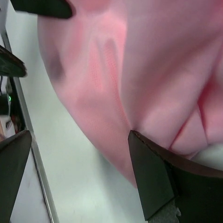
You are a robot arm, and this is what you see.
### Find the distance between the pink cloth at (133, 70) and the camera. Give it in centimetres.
11.6

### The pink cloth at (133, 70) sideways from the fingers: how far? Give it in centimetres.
3.6 right

